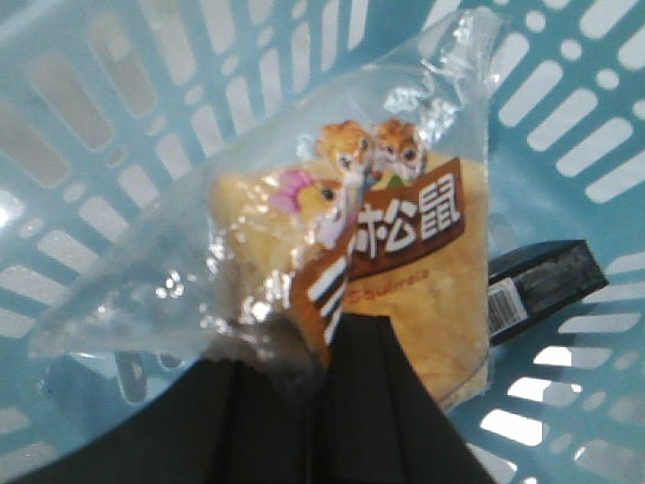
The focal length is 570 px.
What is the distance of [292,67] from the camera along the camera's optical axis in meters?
0.265

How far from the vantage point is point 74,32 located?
0.505 ft

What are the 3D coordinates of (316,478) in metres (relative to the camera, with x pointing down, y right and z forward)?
(0.032, -0.001, 0.080)

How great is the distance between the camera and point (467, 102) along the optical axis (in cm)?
14.7

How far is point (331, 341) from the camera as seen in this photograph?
10.1 centimetres

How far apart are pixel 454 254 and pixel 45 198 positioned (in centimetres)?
14.0

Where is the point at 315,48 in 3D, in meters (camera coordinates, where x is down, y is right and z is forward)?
(-0.091, -0.003, 0.269)

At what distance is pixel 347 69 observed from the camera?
31.0 cm

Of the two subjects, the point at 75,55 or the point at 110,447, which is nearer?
the point at 110,447

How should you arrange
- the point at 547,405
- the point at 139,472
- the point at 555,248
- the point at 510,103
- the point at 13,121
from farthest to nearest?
the point at 510,103 > the point at 555,248 > the point at 547,405 > the point at 13,121 > the point at 139,472

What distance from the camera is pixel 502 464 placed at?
0.213 m

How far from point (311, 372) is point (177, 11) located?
0.133m

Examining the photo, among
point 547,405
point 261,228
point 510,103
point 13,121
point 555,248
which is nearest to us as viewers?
point 261,228

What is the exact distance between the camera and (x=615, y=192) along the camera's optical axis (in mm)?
273

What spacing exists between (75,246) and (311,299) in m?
0.170

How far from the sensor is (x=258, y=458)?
75mm

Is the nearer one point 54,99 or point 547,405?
point 54,99

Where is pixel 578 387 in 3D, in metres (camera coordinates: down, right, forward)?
(0.054, 0.095, 0.218)

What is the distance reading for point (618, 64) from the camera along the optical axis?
230 millimetres

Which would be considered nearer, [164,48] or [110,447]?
[110,447]

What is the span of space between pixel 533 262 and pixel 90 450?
0.690ft

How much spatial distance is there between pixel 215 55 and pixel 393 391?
162 mm

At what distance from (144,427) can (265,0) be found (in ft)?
0.583
